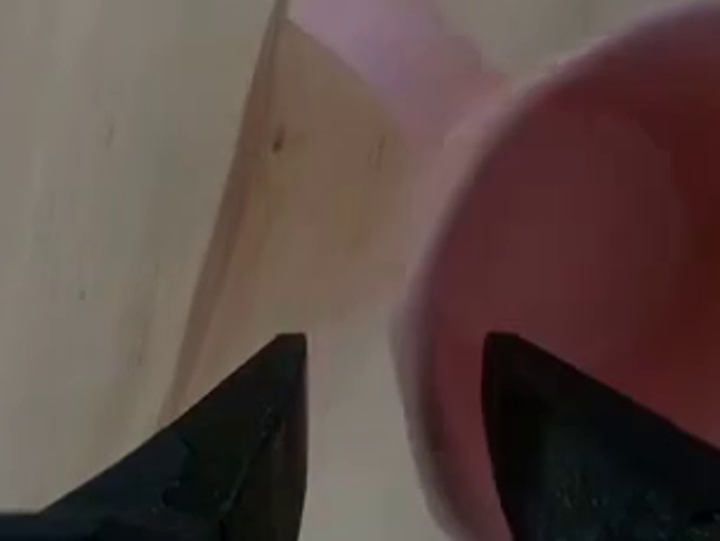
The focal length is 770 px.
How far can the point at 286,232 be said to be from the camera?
0.19 m

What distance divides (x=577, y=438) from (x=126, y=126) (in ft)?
0.48

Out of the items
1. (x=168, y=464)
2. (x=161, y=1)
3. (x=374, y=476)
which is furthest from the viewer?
(x=374, y=476)

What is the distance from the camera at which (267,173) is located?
0.19m

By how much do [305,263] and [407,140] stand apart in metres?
0.04

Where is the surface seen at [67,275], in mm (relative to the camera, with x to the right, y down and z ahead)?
(-75, 1, 193)

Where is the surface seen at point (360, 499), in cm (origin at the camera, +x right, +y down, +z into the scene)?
(0.0, 6.2, 20.9)

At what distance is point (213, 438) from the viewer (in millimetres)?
73

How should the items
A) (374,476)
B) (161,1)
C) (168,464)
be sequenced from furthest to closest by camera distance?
(374,476) → (161,1) → (168,464)

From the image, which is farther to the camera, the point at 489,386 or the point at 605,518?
the point at 489,386

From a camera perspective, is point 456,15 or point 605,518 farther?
point 456,15

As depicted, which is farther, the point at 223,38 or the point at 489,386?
the point at 223,38

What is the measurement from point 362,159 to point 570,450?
123 mm

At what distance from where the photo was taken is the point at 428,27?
0.18m

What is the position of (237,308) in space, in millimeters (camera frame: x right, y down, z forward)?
(-32, 10, 197)

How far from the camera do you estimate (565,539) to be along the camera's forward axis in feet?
0.26

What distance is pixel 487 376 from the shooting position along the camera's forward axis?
0.10m

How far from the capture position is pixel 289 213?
0.19m

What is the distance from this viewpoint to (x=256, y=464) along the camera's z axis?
0.225 feet

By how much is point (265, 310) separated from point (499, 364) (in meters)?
0.11

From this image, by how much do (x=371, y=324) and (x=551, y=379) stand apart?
11.2 cm

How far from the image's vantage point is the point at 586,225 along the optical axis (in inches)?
7.12

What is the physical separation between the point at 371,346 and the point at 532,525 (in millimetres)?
113
